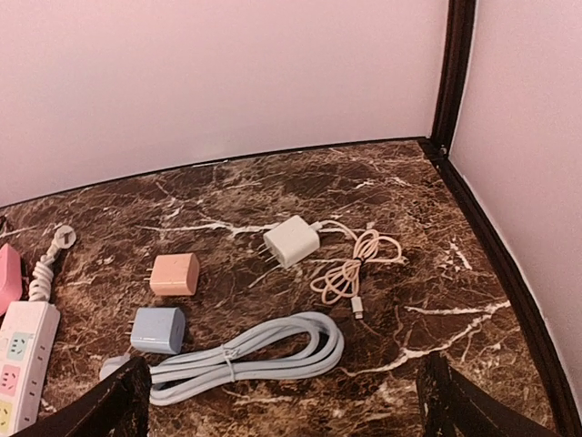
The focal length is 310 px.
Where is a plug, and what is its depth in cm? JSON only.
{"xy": [294, 240], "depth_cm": 31.1}
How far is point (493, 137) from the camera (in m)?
0.354
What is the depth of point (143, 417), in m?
0.083
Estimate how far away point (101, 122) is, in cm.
42.3
